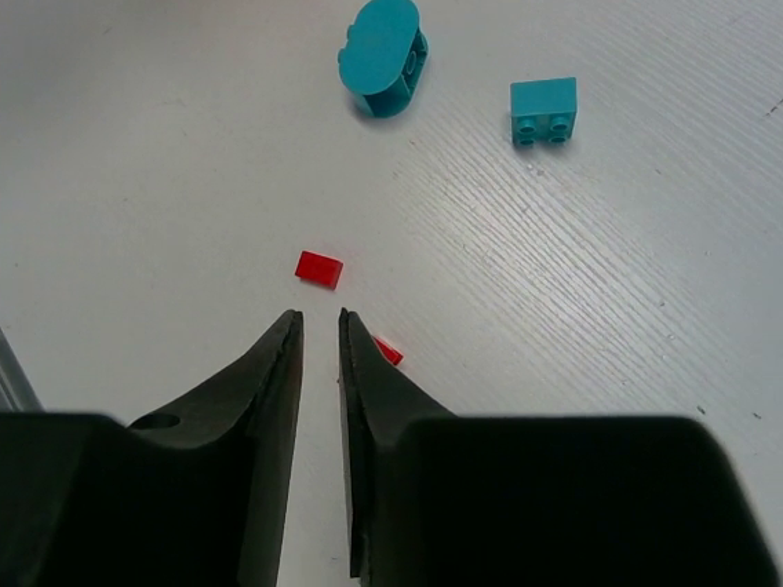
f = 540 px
Which way, right or left, is the correct direction to pan the camera to centre the small teal brick at (543, 105)?
Answer: Right
To slide the small teal brick at (543, 105) toward the centre of the photo, which side of it should you push on, right or left?
Answer: Right
